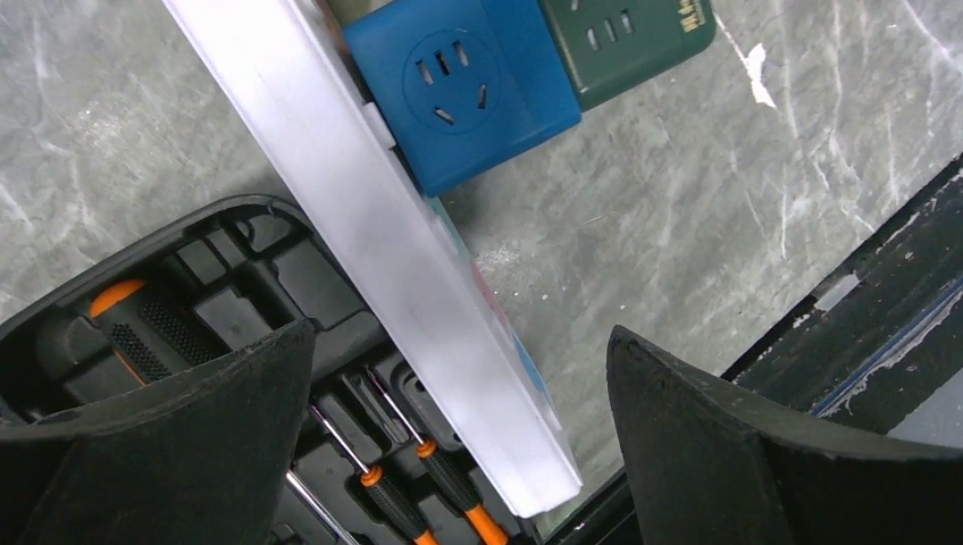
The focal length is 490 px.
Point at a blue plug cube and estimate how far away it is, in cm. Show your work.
Pixel: (455, 57)
Edge pixels: (383, 114), (548, 32)
Apparent size = √((548 − 383)² + (114 − 32)²) = 184 px
Real size ≈ 5.8 cm
Distance from the camera = focal length × real size ÷ apparent size = 490 × 5.8 ÷ 184 = 15.4 cm
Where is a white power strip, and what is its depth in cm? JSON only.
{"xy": [262, 42], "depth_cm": 12.9}
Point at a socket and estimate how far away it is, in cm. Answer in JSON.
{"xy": [624, 39], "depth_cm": 16.5}
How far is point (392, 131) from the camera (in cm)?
15.8
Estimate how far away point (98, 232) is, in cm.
20.6
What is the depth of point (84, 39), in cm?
18.6
